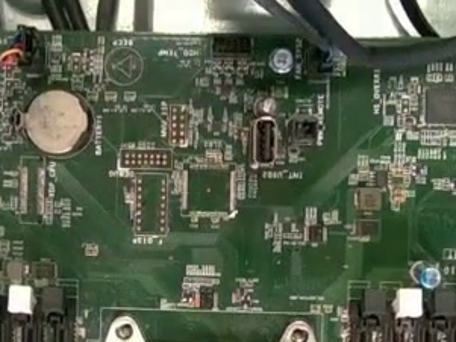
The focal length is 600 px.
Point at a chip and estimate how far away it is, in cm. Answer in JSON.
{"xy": [443, 100], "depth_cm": 19.1}
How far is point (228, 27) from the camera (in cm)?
20.6
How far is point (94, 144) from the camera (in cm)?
19.4
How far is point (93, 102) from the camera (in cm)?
19.4
